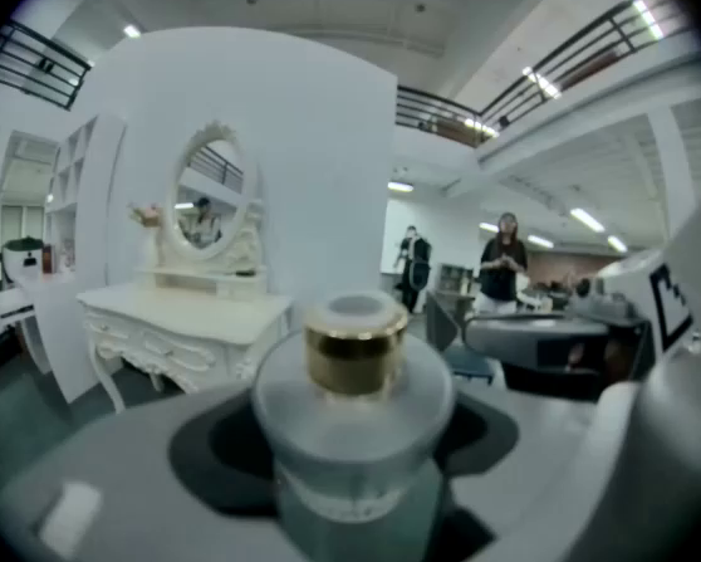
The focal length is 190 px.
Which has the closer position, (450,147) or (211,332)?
(211,332)

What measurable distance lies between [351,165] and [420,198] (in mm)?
3337

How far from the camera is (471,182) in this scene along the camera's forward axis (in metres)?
2.759

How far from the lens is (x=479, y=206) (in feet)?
12.134

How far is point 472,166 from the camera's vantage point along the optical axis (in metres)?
2.362

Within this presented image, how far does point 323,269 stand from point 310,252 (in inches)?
3.99

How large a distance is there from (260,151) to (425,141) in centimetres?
251.5

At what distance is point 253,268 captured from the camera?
79.4cm

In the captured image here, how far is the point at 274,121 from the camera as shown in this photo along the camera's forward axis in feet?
2.469

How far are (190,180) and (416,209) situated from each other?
372.6cm

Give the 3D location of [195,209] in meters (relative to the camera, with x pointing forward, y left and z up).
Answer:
(0.820, 0.838, 0.392)

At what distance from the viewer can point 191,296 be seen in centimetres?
65.0

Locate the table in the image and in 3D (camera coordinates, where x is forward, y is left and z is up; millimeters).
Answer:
[184, 318], at (463, 510, -115)

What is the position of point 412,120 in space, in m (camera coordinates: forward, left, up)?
(2.225, -0.916, 2.362)

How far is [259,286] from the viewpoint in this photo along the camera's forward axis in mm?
753

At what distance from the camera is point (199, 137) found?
2.164 ft

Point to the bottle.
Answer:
[353,401]

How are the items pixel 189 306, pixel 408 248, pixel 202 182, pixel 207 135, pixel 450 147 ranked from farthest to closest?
pixel 408 248, pixel 450 147, pixel 202 182, pixel 207 135, pixel 189 306

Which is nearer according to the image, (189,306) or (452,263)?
(189,306)
